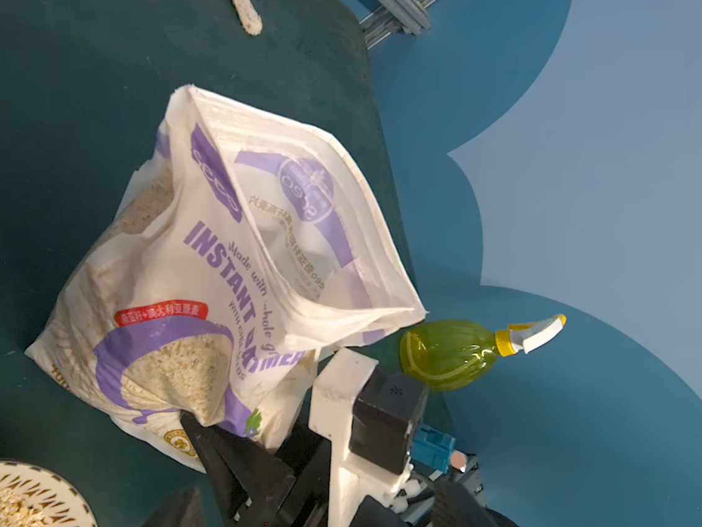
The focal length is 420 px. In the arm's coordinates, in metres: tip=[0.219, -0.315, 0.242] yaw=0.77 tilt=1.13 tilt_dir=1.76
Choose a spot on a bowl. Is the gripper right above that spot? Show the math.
Bowl: pixel (34, 482)
Where the gripper would land: (43, 460)
Offset right in the picture ~ -0.001 m
Offset up in the picture ~ -0.009 m
Picture right, in the arm's axes = (cos(yaw), sin(yaw)) = (cos(0.77), sin(0.77)) = (0.718, 0.696)
Picture up, in the arm's axes = (-sin(yaw), cos(yaw)) = (-0.696, 0.718)
Move = offset right * picture right + offset up * picture up = -0.001 * (0.718, 0.696) + (-0.009) * (-0.696, 0.718) = (0.006, -0.007) m
Target = tip + move = (0.219, -0.315) + (0.006, -0.007) = (0.225, -0.322) m
Length of the move = sqrt(0.006**2 + (-0.007)**2) = 0.009 m
Lined up (within 0.02 m)? 0.009 < 0.02, so yes
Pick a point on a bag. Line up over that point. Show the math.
Bag: pixel (221, 264)
Where the gripper would land: (43, 460)
Offset right in the picture ~ 0.007 m
Offset up in the picture ~ 0.067 m
Picture right, in the arm's axes = (cos(yaw), sin(yaw)) = (cos(0.77), sin(0.77)) = (0.718, 0.696)
Picture up, in the arm's axes = (-sin(yaw), cos(yaw)) = (-0.696, 0.718)
Move = offset right * picture right + offset up * picture up = 0.007 * (0.718, 0.696) + 0.067 * (-0.696, 0.718) = (-0.042, 0.053) m
Target = tip + move = (0.219, -0.315) + (-0.042, 0.053) = (0.177, -0.262) m
Length of the move = sqrt((-0.042)**2 + 0.053**2) = 0.068 m
Lined up before moving (within 0.02 m)? 0.068 >= 0.02, so no
